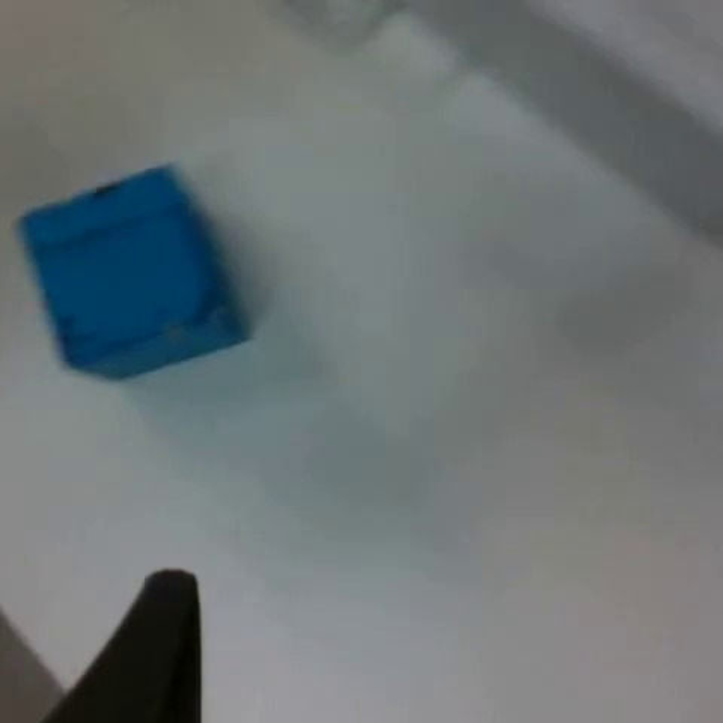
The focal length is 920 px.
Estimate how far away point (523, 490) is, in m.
0.288
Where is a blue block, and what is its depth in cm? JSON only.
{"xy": [139, 300], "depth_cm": 26.6}
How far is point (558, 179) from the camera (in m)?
0.301
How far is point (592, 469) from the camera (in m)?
0.286
